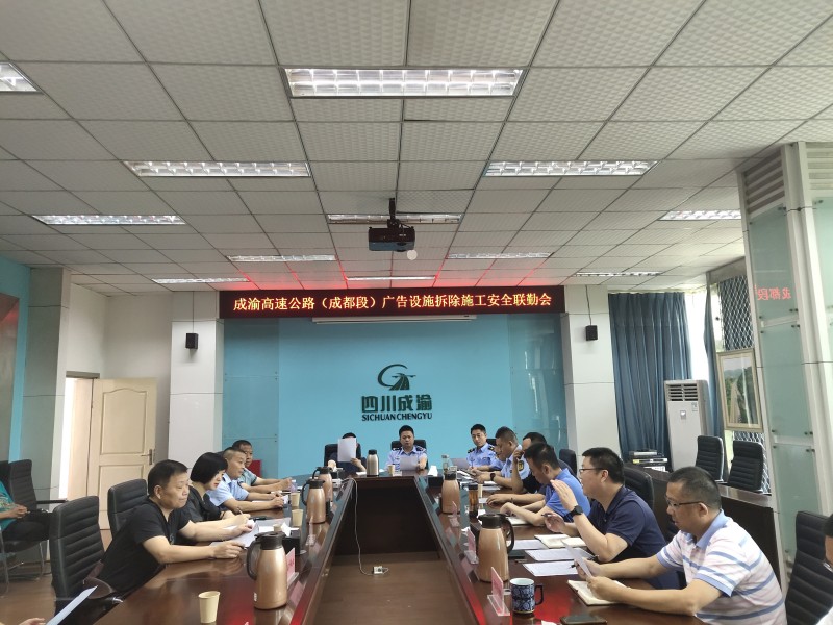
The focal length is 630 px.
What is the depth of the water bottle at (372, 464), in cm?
651.1
